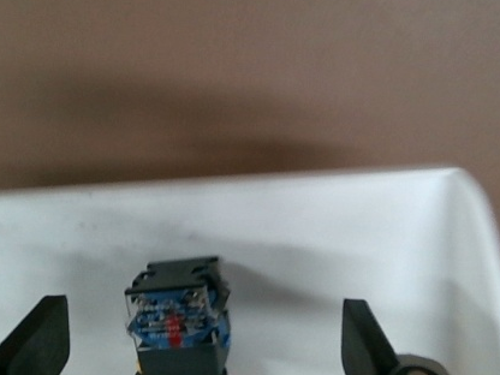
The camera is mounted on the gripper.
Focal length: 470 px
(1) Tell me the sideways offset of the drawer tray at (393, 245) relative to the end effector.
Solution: Right 8.1 cm
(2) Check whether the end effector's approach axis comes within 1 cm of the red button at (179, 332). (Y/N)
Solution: N
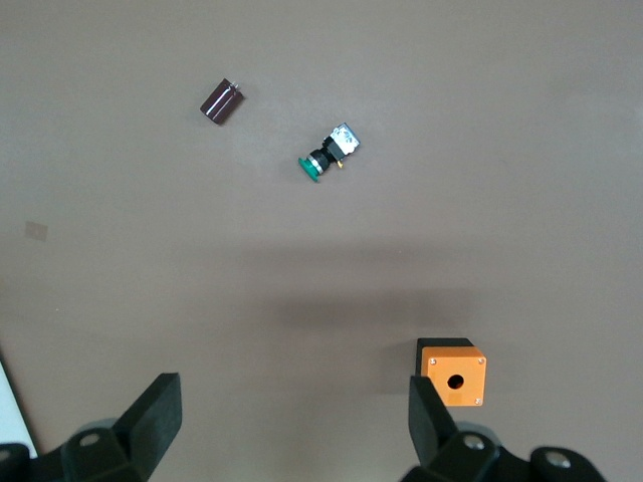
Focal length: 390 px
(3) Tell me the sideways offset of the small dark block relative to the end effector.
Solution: Left 11.5 cm
